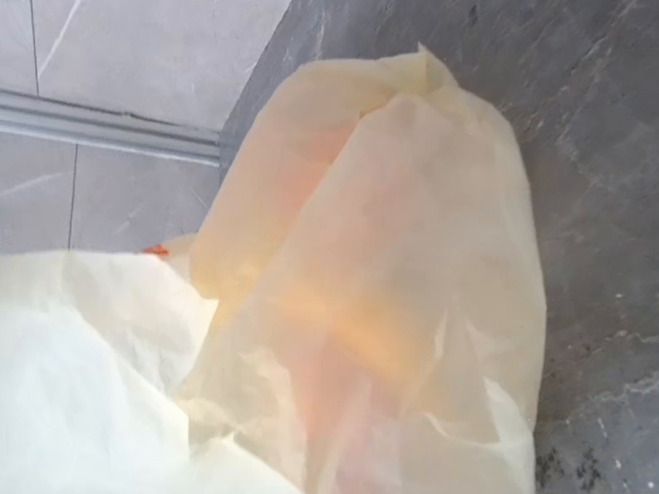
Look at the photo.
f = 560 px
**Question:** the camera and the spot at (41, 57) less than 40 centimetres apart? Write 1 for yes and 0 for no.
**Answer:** 0

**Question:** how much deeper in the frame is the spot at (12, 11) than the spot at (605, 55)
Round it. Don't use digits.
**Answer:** thirty-eight centimetres

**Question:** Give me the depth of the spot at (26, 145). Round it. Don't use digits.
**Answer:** seventy-four centimetres

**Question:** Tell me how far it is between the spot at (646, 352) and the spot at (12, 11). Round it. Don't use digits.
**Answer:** sixty-three centimetres

